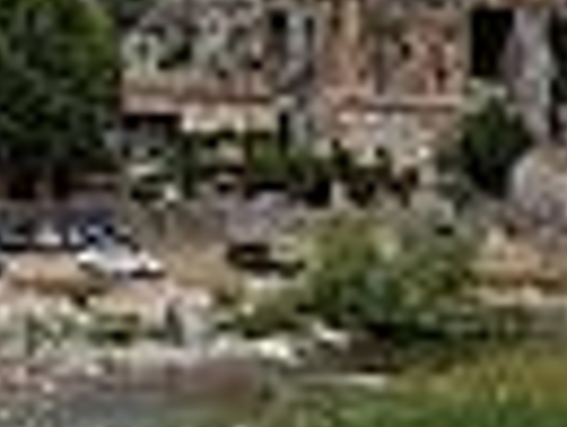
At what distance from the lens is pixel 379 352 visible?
219 ft

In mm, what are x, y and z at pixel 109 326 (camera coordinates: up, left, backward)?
(-1647, 2541, -67933)

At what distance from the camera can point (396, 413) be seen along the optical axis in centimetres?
3114

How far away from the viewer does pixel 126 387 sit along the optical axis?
5634 cm

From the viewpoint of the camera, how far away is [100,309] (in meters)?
72.8

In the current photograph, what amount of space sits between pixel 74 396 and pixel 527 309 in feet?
85.1

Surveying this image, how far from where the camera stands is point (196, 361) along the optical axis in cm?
6303

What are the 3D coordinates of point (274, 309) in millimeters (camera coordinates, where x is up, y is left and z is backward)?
(-1458, 158, -71477)

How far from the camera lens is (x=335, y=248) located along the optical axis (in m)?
74.0

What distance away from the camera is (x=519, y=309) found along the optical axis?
254 feet

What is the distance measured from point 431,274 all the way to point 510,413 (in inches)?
1748

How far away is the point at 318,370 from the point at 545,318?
18.9m

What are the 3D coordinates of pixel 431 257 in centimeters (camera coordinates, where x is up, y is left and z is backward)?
(-68, -229, -7401)

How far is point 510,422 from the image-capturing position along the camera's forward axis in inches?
1100

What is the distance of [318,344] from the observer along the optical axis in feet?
224
